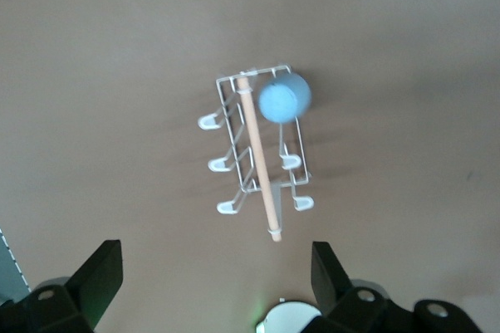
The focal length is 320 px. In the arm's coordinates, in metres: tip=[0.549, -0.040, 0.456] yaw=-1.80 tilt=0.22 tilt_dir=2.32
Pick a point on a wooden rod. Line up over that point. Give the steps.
Wooden rod: at (244, 89)
Where the gripper would land: (255, 128)
Gap right in the picture ~ -0.013 m
Gap up in the picture ~ 0.053 m
Picture right, in the arm's axes = (cos(yaw), sin(yaw)) = (cos(-1.80), sin(-1.80)) = (-0.227, -0.974)
Picture up, in the arm's axes = (-sin(yaw), cos(yaw)) = (0.974, -0.227)
Move = gap right * picture right + gap up * picture up = -0.013 * (-0.227, -0.974) + 0.053 * (0.974, -0.227) = (0.055, 0.001) m
Target = tip + move = (0.549, -0.040) + (0.055, 0.001) = (0.604, -0.039) m
Length of the move = sqrt(0.055**2 + 0.001**2) = 0.055 m
Lined up to begin with (within 0.02 m)? 0.055 >= 0.02, so no
